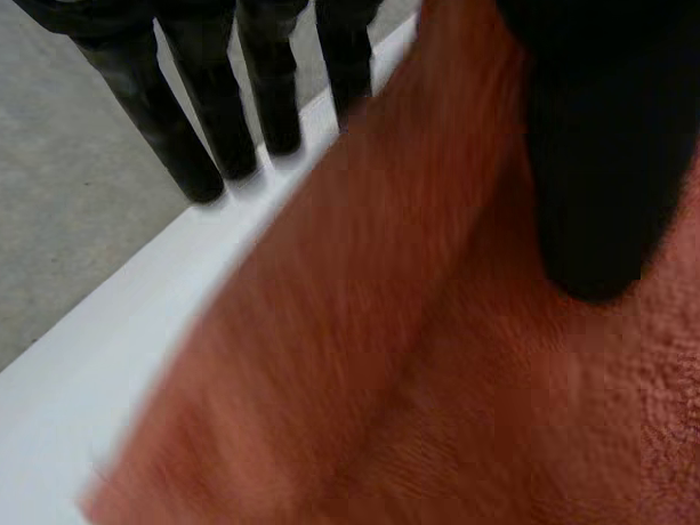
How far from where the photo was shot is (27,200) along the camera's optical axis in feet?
1.42

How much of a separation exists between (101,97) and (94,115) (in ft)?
0.07

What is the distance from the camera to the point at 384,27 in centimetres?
67.4

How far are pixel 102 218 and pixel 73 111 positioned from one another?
10.9 cm

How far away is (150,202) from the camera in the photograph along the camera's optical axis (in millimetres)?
500

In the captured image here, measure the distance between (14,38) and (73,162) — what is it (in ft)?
0.38

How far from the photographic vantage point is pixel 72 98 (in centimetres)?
43.8

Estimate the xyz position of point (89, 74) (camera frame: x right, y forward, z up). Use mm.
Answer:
(-259, 443, 187)

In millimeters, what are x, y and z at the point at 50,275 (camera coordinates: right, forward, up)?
(-307, 455, -13)

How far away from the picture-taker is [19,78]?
1.344 feet

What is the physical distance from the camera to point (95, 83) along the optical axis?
44.7 centimetres

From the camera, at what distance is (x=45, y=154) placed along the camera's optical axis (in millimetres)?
433

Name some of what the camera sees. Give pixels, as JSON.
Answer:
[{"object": "towel", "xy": [417, 387]}]

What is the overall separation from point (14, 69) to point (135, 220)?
17.2 centimetres

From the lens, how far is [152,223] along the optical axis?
0.51m
